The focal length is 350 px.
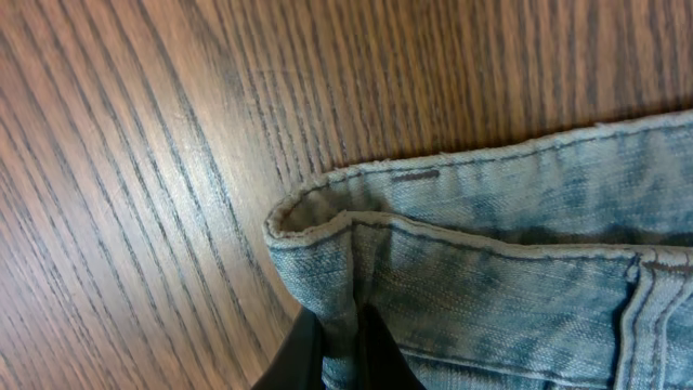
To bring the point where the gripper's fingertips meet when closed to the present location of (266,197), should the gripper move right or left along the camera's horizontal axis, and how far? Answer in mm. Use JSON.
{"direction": "left", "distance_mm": 22}

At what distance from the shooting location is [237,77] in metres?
0.09

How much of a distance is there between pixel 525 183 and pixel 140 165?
0.10 m

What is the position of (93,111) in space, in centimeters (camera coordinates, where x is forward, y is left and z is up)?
(9.8, 7.1, 2.4)

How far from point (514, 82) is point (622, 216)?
0.132 ft

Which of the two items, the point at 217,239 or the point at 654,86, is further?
the point at 217,239

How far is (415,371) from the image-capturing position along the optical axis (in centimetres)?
9.9

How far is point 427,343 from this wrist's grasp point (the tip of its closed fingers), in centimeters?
2.4

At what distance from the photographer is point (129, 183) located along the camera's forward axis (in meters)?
0.10

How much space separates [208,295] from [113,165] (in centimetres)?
4.7

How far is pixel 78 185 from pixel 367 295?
0.09m

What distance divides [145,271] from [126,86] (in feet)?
0.18

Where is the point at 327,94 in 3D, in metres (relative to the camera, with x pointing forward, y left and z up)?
(0.090, 0.005, 0.026)

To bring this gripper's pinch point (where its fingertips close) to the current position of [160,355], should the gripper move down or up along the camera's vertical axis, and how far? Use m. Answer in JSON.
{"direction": "down", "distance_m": 0.020}

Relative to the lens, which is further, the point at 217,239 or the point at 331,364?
the point at 217,239

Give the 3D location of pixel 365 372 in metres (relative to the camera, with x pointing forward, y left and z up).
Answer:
(0.065, -0.003, -0.033)

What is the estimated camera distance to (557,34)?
80 mm

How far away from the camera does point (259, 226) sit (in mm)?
101

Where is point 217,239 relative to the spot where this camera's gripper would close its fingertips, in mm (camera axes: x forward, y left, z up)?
(8, 37, 21)

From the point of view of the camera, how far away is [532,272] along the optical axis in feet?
0.28

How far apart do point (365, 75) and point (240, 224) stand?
5.4cm

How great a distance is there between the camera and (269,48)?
0.290 ft

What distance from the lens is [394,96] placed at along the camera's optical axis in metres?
0.09

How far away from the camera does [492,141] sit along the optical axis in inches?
3.44
